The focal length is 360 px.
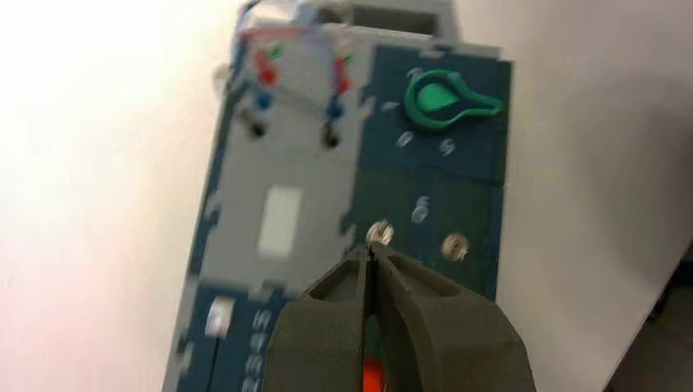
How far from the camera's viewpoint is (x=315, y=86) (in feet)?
0.90

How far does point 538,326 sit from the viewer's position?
0.32m

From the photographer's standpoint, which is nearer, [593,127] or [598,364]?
[598,364]

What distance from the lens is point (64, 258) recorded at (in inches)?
13.63

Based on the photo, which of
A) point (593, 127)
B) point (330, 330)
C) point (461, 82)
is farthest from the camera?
point (593, 127)

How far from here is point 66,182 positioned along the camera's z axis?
1.175 ft

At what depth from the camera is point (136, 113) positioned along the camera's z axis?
0.37m

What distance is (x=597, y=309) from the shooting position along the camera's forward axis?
32.5 cm

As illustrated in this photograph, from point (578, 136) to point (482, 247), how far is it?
0.19 metres

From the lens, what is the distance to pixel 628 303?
0.33m

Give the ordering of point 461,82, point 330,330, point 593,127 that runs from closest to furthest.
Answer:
point 330,330, point 461,82, point 593,127

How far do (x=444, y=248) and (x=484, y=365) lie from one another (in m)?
0.19

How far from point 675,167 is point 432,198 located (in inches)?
10.83

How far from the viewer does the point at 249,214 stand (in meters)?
0.26

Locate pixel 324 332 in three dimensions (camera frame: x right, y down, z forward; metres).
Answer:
(-0.005, 0.029, 0.074)

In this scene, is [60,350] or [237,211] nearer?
[237,211]

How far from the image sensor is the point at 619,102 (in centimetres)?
35.5

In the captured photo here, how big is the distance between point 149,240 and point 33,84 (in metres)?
0.22

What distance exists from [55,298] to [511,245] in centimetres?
44.3

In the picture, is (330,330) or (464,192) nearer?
(330,330)

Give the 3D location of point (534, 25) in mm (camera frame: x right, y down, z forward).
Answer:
(200, -182, 371)

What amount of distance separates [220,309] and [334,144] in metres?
0.14

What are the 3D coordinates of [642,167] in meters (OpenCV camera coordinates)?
(0.292, -0.030, 0.344)
